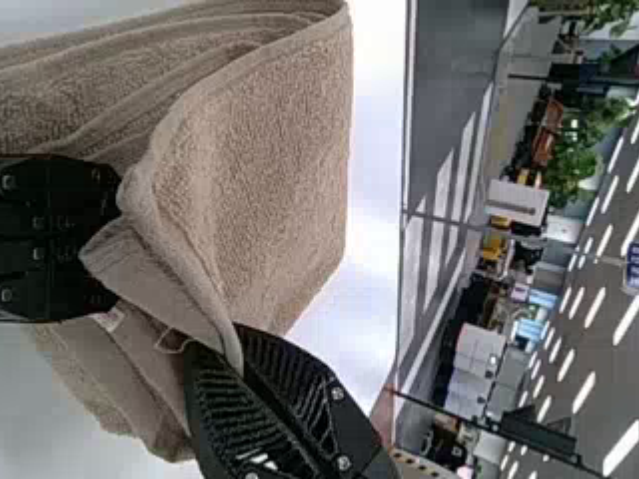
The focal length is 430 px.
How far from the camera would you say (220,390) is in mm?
162

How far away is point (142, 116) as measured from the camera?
17.3 cm

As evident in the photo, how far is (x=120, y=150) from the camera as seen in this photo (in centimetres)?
16.9

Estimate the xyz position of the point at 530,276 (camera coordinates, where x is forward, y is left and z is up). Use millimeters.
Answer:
(4193, -1951, -344)

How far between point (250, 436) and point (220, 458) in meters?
0.013

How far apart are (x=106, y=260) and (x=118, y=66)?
0.082m

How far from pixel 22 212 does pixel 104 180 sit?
3.2 cm

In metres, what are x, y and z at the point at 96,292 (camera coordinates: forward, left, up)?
(0.151, 0.081, -0.019)

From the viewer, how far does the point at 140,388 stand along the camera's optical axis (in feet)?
0.589

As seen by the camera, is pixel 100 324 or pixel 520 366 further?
pixel 520 366

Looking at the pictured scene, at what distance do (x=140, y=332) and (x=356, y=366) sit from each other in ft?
1.465

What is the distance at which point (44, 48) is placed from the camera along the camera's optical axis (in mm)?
146

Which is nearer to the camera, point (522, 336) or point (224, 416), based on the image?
point (224, 416)

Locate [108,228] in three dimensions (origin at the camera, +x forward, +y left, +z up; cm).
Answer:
(13.6, 6.9, 0.4)

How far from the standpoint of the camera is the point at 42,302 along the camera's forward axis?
0.434ft

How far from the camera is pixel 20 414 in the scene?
0.553 feet

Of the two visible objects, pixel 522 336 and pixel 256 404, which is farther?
pixel 522 336

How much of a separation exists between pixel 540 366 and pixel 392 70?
447.1 cm

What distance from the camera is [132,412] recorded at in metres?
0.180

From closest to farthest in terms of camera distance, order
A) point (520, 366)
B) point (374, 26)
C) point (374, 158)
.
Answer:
point (374, 26)
point (374, 158)
point (520, 366)

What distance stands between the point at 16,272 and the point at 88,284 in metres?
0.028

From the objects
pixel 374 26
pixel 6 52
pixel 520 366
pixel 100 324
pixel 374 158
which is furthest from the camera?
pixel 520 366

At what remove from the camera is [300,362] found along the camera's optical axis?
7.15 inches
